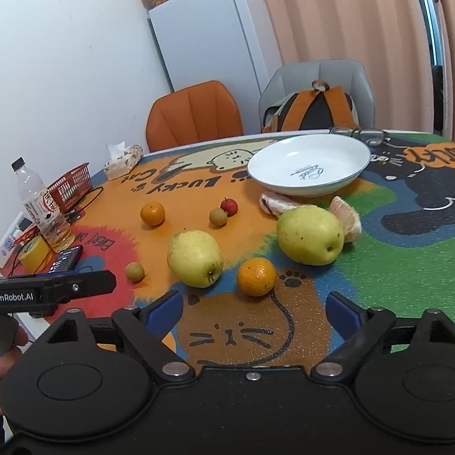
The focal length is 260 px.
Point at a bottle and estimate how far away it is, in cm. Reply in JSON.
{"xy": [44, 207], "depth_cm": 40.8}
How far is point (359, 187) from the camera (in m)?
0.376
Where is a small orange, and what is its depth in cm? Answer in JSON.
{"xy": [257, 276], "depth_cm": 24.9}
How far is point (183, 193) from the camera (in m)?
0.504
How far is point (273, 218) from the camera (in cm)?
36.8
